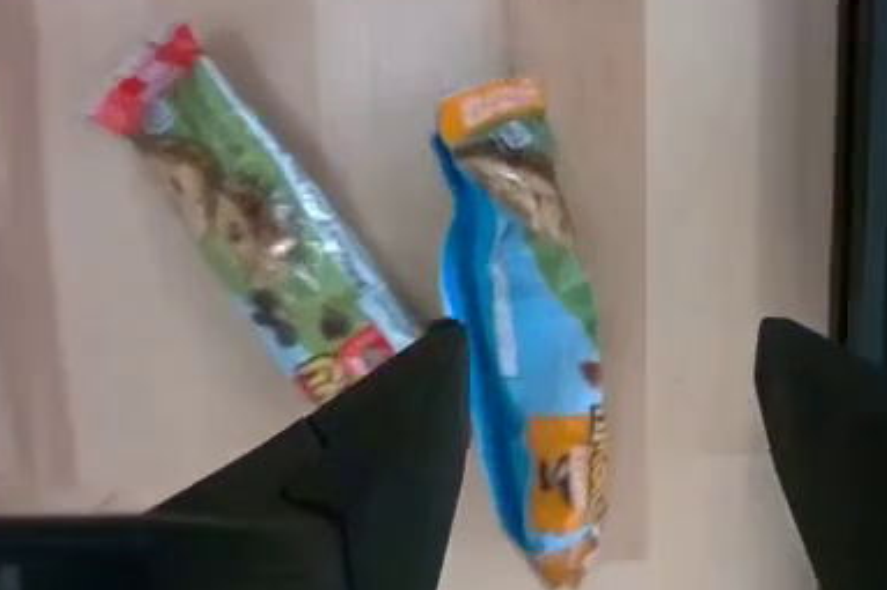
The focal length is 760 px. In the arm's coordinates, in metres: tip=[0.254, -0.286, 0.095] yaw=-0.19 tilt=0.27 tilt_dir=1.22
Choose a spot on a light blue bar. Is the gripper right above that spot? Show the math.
Light blue bar: at (526, 352)
Where the gripper would land: (585, 271)
Offset right in the picture ~ -0.014 m
Offset up in the picture ~ -0.020 m
Picture right, in the arm's axes = (cos(yaw), sin(yaw)) = (cos(-0.19), sin(-0.19)) = (0.982, -0.189)
Picture up, in the arm's axes = (-sin(yaw), cos(yaw)) = (0.189, 0.982)
Move = offset right * picture right + offset up * picture up = -0.014 * (0.982, -0.189) + (-0.020) * (0.189, 0.982) = (-0.018, -0.017) m
Target = tip + move = (0.254, -0.286) + (-0.018, -0.017) = (0.236, -0.303) m
Distance to move = sqrt((-0.018)**2 + (-0.017)**2) = 0.025 m
Lined up (within 0.02 m)? 0.025 >= 0.02, so no
